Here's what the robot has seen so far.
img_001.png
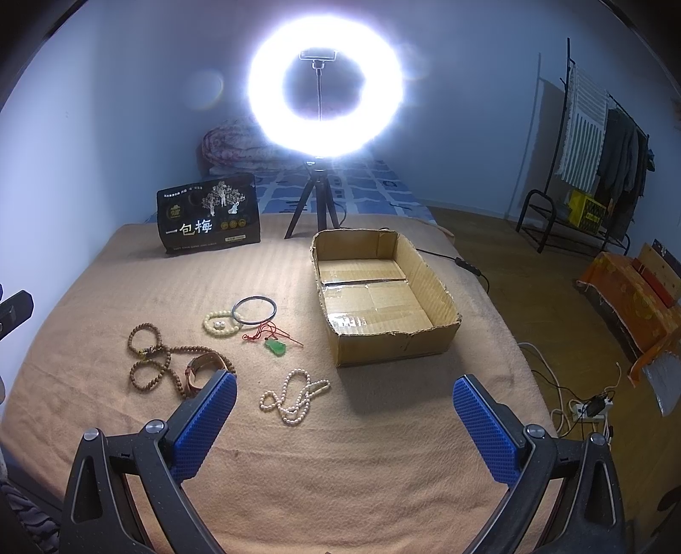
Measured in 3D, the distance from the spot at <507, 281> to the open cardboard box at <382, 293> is 102.8 centimeters.
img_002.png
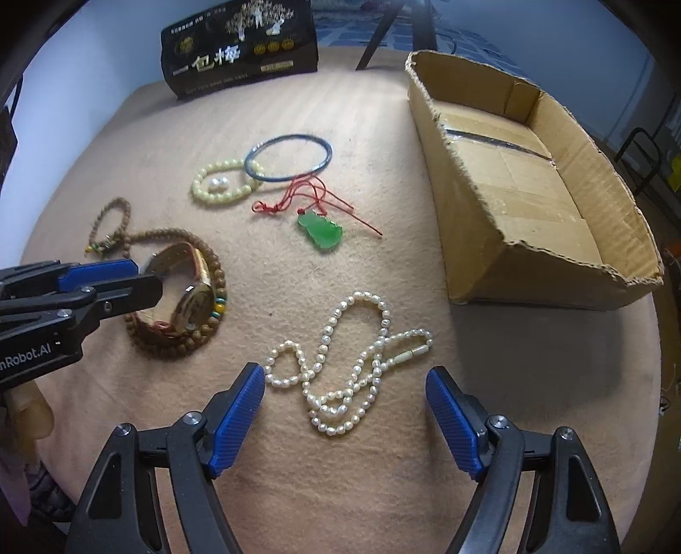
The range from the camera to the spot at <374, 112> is 21.4 centimeters.
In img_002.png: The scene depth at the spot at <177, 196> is 18.1 centimeters.
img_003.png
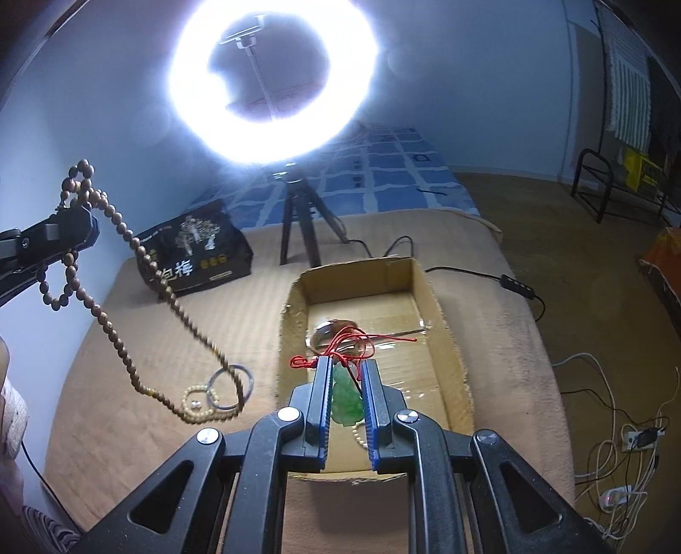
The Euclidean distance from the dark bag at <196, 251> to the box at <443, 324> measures 43.1 centimeters.
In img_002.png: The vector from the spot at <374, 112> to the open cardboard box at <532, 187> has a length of 16.6 centimeters.
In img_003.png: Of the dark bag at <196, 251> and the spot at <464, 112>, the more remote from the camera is the spot at <464, 112>.
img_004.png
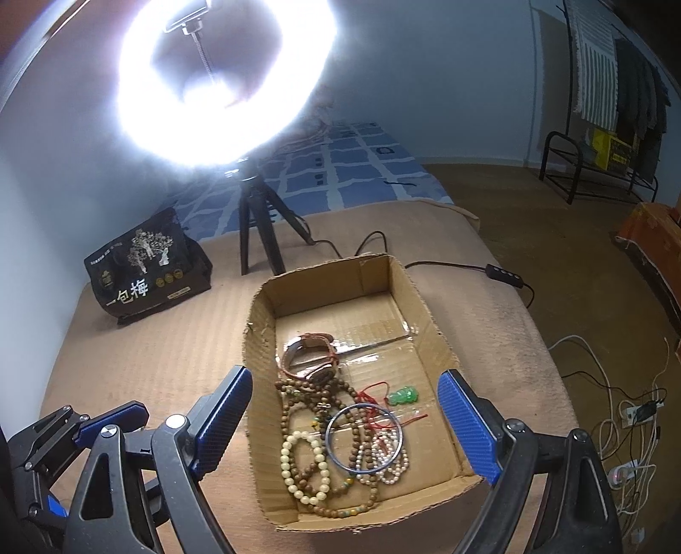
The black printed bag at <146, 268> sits 35.0 centimeters from the camera.
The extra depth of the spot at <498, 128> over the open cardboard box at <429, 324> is 102.0 centimeters.
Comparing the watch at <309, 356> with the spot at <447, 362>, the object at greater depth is the watch at <309, 356>.
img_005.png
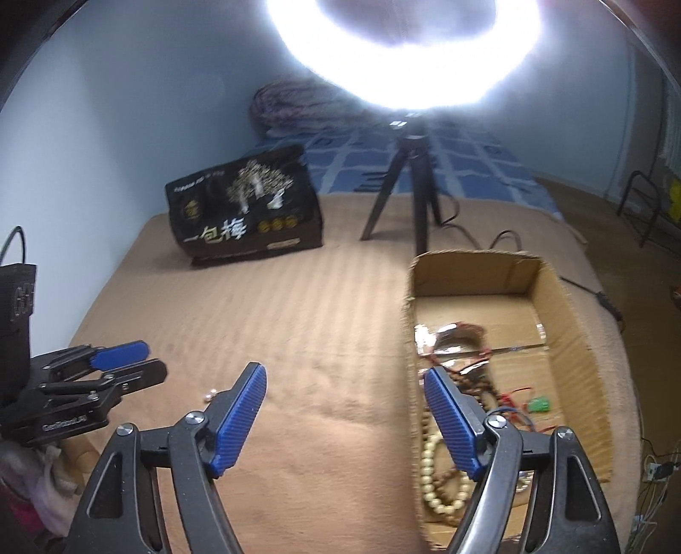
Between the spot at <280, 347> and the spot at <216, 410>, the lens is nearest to the spot at <216, 410>.
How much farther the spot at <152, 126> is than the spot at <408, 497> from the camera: 29.5 centimeters.
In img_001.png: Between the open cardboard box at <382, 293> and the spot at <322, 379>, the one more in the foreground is the spot at <322, 379>.
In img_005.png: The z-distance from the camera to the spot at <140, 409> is 23.7 centimeters.
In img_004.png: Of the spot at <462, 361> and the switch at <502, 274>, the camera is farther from the switch at <502, 274>.
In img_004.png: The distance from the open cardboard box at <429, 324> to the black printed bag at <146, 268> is 43.4 centimeters.
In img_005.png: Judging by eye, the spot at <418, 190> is 27.4 centimeters from the camera.
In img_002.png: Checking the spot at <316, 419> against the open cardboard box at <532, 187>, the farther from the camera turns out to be the open cardboard box at <532, 187>.
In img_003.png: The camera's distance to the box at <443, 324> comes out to 26.8 centimeters.
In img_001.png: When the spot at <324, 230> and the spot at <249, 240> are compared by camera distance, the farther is the spot at <249, 240>.
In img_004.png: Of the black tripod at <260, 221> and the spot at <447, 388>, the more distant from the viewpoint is the black tripod at <260, 221>.
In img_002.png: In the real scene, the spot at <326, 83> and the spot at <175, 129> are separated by 20.4 centimeters, point to point.
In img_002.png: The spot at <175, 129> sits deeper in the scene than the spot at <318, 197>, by 6.9 centimeters.
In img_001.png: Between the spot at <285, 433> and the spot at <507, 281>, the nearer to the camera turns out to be the spot at <285, 433>.
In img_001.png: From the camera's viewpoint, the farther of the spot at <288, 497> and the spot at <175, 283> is the spot at <175, 283>.
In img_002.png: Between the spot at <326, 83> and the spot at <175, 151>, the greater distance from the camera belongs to the spot at <326, 83>.
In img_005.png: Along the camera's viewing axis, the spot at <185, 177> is 31.3 centimeters out.
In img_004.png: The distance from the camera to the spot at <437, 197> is 53.1 centimeters.
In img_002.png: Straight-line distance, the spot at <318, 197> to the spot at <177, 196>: 12.8 centimeters.
